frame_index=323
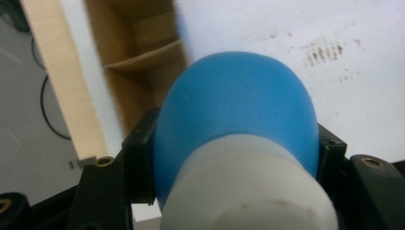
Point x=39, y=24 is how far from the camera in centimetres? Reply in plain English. Point x=39, y=24 is at a depth of 41.2 cm.
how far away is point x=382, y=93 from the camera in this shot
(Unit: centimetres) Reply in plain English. Judging by eye, point x=382, y=93 is 38.3 cm from the camera.
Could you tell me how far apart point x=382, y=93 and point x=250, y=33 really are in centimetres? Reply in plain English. The straight-line distance between point x=382, y=93 and point x=250, y=33 is 27.0 cm.
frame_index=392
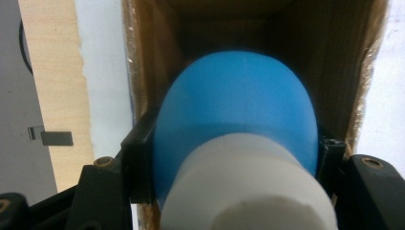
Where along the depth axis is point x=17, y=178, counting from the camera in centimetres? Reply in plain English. The scene depth at point x=17, y=178 is 110.4 cm.
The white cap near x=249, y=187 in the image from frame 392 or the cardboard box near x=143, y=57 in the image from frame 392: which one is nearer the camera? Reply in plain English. Depth-wise, of the white cap near x=249, y=187 in the image from frame 392 and the cardboard box near x=143, y=57 in the image from frame 392, the nearer is the white cap.
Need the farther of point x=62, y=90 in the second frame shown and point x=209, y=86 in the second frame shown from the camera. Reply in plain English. Given point x=62, y=90 in the second frame shown and point x=209, y=86 in the second frame shown, the farther one from the lens is point x=62, y=90 in the second frame shown.
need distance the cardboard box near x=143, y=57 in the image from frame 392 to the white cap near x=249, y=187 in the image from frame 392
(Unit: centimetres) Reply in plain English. The actual distance between the cardboard box near x=143, y=57 in the image from frame 392 and the white cap near x=249, y=187 in the image from frame 392 is close to 6.9 cm.
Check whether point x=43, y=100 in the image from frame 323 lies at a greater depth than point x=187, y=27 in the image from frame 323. Yes
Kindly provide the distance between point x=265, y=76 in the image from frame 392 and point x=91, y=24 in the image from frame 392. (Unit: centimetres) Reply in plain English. In the real scene, point x=265, y=76 in the image from frame 392 and point x=91, y=24 in the image from frame 392 are separated by 25.4 cm, point to point.
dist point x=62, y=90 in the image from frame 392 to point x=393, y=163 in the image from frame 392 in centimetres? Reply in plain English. The real-world distance between point x=62, y=90 in the image from frame 392 and point x=393, y=163 in the image from frame 392 is approximately 44.4 cm.
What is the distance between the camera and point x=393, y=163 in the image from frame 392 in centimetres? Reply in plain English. Point x=393, y=163 in the image from frame 392 is at a depth of 26.2 cm.
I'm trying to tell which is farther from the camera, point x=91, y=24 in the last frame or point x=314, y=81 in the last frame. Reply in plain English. For point x=91, y=24 in the last frame versus point x=314, y=81 in the last frame, the deeper object is point x=91, y=24 in the last frame.
